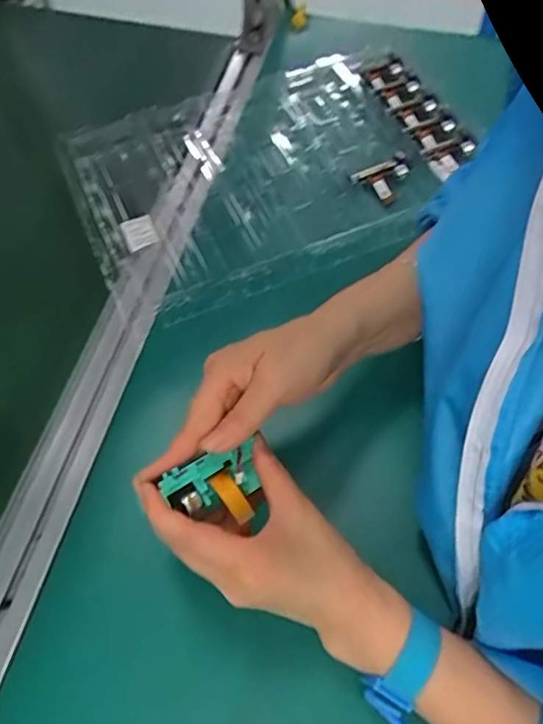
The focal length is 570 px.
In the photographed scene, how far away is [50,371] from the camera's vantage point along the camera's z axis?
0.520 meters

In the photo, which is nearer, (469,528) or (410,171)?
(469,528)

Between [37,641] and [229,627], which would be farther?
[229,627]

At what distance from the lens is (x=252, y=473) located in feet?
1.215

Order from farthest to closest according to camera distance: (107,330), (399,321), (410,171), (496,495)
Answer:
(410,171), (107,330), (399,321), (496,495)

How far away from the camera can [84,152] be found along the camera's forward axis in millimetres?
622

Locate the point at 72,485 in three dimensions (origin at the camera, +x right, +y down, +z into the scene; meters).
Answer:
(-0.163, 0.102, 0.467)

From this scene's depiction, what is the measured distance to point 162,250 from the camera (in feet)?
1.896

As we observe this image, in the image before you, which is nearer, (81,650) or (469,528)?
(469,528)

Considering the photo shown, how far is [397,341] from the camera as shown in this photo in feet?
1.416

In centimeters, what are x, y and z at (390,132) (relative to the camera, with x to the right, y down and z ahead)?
(13.7, -26.5, 65.6)

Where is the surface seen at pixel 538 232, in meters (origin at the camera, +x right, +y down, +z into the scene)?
(0.118, -0.058, 0.252)

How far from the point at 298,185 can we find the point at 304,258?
104 mm

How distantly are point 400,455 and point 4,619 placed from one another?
33.2 cm

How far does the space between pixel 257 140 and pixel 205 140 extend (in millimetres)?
60

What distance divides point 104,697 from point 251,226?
0.434 metres

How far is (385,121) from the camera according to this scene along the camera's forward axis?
2.183ft

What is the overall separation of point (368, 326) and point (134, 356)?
0.755 feet

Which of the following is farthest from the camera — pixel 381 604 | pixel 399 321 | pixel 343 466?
pixel 343 466

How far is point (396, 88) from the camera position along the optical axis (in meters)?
0.684

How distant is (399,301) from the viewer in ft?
1.352

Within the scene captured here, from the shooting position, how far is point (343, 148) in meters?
0.641

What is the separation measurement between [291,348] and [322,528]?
0.114m
